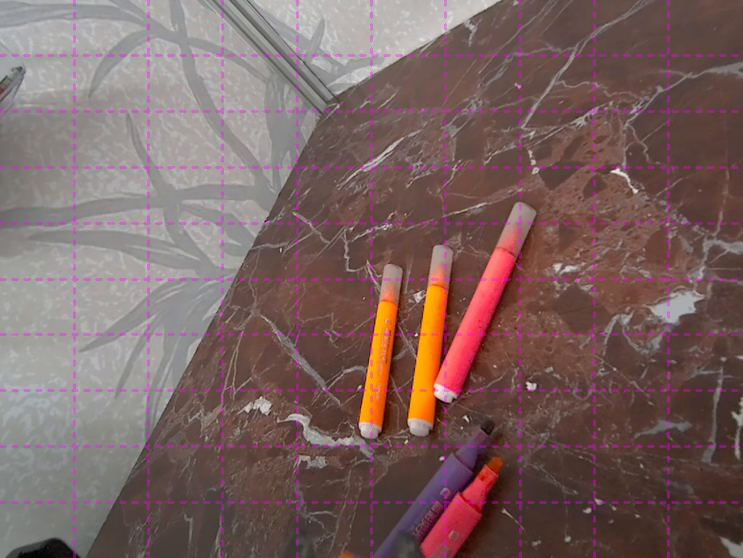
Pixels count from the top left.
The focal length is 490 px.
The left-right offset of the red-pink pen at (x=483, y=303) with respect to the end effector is 0.090m right.
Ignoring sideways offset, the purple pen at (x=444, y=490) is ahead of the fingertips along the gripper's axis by 0.120m.
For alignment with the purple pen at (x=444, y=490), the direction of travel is right.
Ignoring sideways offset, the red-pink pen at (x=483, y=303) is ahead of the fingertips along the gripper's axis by 0.203m.
